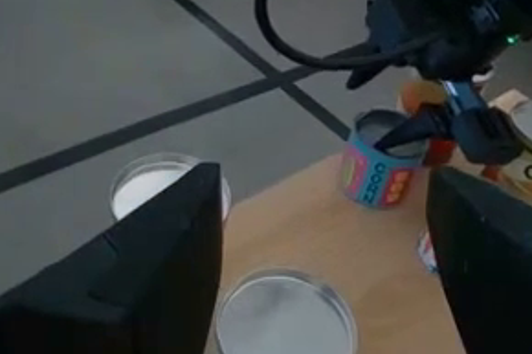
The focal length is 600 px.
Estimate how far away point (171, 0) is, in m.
2.76
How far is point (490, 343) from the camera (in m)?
0.08
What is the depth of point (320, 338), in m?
0.28
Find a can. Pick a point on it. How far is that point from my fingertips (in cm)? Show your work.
Where the fingertips would meet: at (337, 199), depth ≈ 11.0 cm
Can: at (378, 171), depth ≈ 47.4 cm
Ahead = object depth - fingertip depth = 47.4 - 11.0 = 36.4 cm
Right of the fingertips ≈ 6.6 cm
Down from the fingertips ≈ 4.2 cm
Distance = √(ahead² + right² + down²) = √(36.4² + 6.6² + 4.2²) = 37.2 cm
